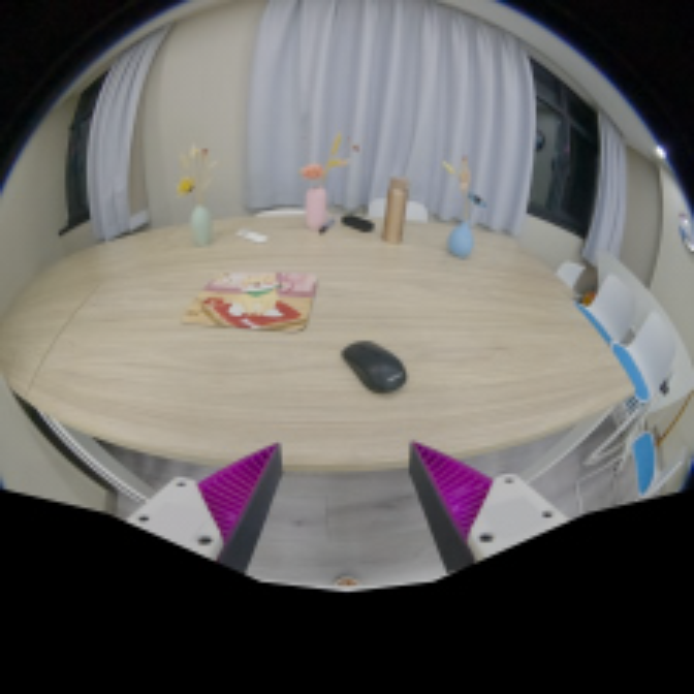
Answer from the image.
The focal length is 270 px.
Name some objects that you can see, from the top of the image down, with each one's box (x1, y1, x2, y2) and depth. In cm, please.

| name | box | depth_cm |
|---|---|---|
| brown bottle | [381, 177, 409, 245] | 70.6 |
| artificial flower | [177, 177, 195, 195] | 58.6 |
| pink vase | [304, 186, 328, 232] | 79.1 |
| white chair | [369, 198, 428, 223] | 137.4 |
| light green vase | [189, 204, 211, 248] | 67.7 |
| blue vase | [446, 220, 474, 257] | 74.8 |
| white chair | [555, 260, 586, 294] | 117.9 |
| black computer mouse | [341, 341, 406, 393] | 36.8 |
| small white object | [468, 474, 567, 561] | 6.9 |
| small white object | [127, 477, 223, 558] | 7.0 |

